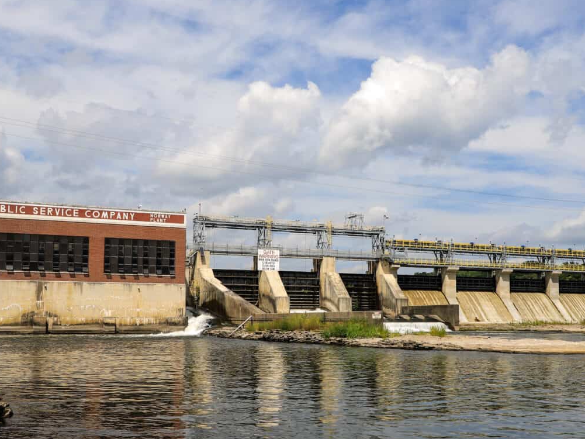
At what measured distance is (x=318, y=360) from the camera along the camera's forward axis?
127 feet

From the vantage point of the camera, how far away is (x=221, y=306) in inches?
2851

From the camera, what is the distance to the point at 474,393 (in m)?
24.5

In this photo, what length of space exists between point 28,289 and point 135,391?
4803cm

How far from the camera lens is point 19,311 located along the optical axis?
6667 cm

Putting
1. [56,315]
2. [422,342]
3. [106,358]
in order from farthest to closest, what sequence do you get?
[56,315]
[422,342]
[106,358]

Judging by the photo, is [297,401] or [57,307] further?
[57,307]

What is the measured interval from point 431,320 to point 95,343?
37982 mm

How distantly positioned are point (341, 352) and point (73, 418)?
28.2m

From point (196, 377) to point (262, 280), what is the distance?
4903 cm

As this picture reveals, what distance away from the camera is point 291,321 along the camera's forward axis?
62698 millimetres

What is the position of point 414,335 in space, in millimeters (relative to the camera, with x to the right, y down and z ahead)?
(9949, 9497, 56018)

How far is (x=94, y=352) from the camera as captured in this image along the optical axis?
43439mm

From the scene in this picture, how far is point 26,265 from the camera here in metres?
67.7

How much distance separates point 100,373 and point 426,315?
53.9m

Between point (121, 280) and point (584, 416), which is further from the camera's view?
point (121, 280)

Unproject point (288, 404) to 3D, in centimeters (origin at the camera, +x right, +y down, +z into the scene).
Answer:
(-12, 588, 2168)

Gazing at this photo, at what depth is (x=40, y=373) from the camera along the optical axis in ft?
97.9

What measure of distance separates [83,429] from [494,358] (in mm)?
29167

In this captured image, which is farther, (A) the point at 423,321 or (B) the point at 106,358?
(A) the point at 423,321

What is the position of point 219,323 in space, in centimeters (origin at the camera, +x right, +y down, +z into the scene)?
(-770, 1096, 7162)

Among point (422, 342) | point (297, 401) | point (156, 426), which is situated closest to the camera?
point (156, 426)

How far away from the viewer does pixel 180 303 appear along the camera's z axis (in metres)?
73.5
